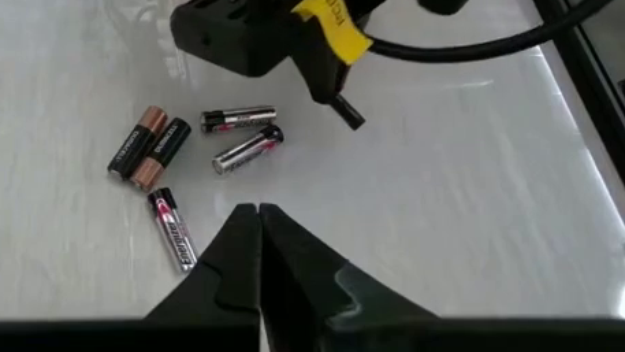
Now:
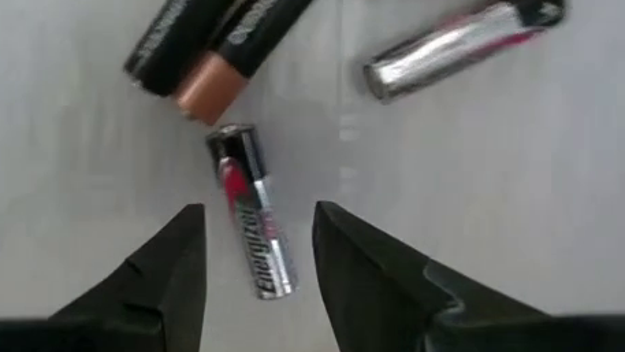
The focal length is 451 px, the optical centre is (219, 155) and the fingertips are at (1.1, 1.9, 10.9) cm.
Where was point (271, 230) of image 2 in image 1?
[183, 232]
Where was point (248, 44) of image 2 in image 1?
[164, 153]
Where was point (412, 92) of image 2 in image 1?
[232, 168]
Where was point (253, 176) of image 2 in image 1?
[172, 207]
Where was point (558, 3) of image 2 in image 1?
[279, 131]
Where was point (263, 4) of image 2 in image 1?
[167, 137]
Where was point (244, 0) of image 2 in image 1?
[159, 137]
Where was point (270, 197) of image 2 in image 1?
[180, 217]
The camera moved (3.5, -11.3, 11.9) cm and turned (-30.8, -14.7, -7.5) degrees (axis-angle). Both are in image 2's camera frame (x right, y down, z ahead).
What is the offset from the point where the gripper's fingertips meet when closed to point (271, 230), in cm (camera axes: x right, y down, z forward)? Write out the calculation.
Match in image 1: (183, 232)
Lens distortion: small
Corrected for the turn = (183, 232) rotated by (30.8, 14.7, 7.5) degrees = (310, -18)
Disparity in y = -18 − 230 = -248 px
Pixels from centre = -18 − 155 = -173 px
Depth = (focal length × move down − pixels from centre × move ahead) ÷ disparity = (451 × (-11.3) − (-173) × 11.9) ÷ (-248) = (-5096.3 − (-2058.7)) ÷ (-248) = -3037.6 ÷ (-248) = 12.2 cm
Right of the camera = (x − centre x) × depth ÷ focal length = (271 − 219) × 12.2 ÷ 451 = 1.4 cm
Down from the camera = (y − centre y) × depth ÷ focal length = (230 − 155) × 12.2 ÷ 451 = 2.0 cm
From the fingertips = (right, down, depth) − fingertips = (1.4, 2.0, 12.2) − (1.1, 1.9, 10.9) = (0.3, 0.1, 1.3) cm
Between the fingers? maybe
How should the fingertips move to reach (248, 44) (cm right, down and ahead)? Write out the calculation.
Match in image 1: (164, 153)
Lens distortion: small
Corrected for the turn = (164, 153) rotated by (30.8, 14.7, 7.5) degrees = (303, -118)
Disparity in y = -118 − 44 = -162 px
Pixels from centre = -118 − 155 = -273 px
Depth = (focal length × move down − pixels from centre × move ahead) ÷ disparity = (451 × (-11.3) − (-273) × 11.9) ÷ (-162) = (-5096.3 − (-3248.7)) ÷ (-162) = -1847.6 ÷ (-162) = 11.4 cm
Right of the camera = (x − centre x) × depth ÷ focal length = (248 − 219) × 11.4 ÷ 451 = 0.7 cm
Down from the camera = (y − centre y) × depth ÷ focal length = (44 − 155) × 11.4 ÷ 451 = -2.8 cm
From the fingertips = (right, down, depth) − fingertips = (0.7, -2.8, 11.4) − (1.1, 1.9, 10.9) = (-0.4, -4.7, 0.5) cm
Between the fingers? no
